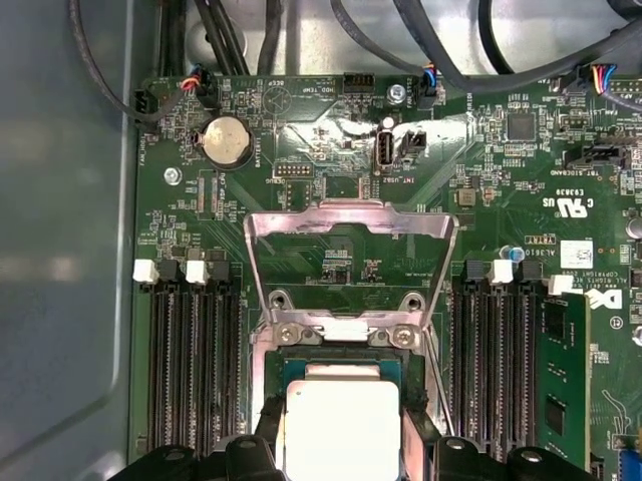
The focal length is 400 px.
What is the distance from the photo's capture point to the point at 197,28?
0.189 metres

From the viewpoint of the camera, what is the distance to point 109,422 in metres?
0.157

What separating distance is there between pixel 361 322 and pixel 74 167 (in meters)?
0.119

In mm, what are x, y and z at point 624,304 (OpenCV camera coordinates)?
(125, 24, 162)

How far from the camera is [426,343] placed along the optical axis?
161mm

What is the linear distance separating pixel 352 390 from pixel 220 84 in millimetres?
138

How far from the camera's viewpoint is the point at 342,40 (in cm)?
18.5

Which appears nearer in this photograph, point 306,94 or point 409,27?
point 409,27

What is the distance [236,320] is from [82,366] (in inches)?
2.25

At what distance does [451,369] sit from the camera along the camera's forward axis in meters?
0.162

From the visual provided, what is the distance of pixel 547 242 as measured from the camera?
16.4cm

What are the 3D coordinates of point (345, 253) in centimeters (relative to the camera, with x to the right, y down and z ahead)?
(1.1, 0.3, 16.7)

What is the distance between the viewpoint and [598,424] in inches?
6.32

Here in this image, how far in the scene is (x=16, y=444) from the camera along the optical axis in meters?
0.112

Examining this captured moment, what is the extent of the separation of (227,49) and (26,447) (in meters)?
0.171

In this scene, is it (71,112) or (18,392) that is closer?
(18,392)

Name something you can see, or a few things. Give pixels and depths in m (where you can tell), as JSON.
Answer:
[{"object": "load plate", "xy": [346, 213]}, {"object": "cpu", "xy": [341, 426], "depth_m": 0.149}, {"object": "green stick", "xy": [562, 391], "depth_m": 0.141}]

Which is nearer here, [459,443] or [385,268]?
[459,443]
